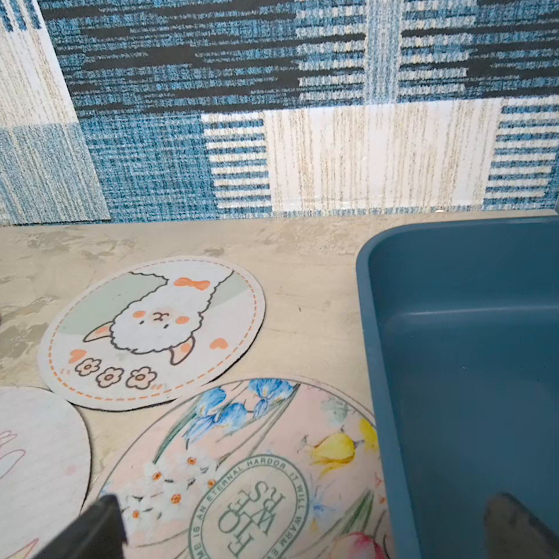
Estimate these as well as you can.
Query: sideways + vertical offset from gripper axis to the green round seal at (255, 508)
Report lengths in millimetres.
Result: left 28 mm; down 99 mm
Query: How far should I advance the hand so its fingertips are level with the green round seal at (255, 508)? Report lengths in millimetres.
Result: 78 mm
